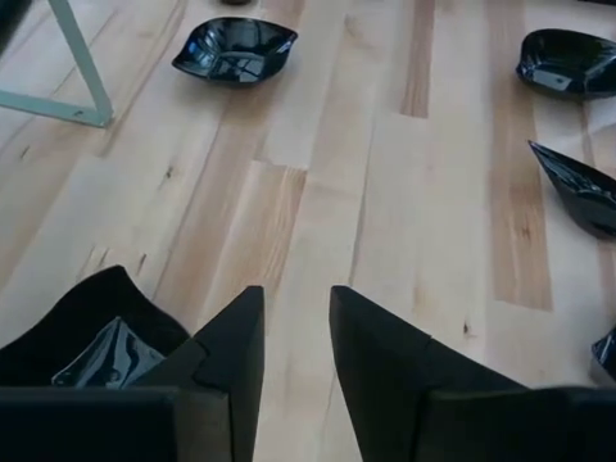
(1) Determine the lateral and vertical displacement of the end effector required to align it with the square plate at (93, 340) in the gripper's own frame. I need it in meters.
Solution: left: 0.113 and down: 0.091
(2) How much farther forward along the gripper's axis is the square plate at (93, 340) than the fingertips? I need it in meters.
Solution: 0.117
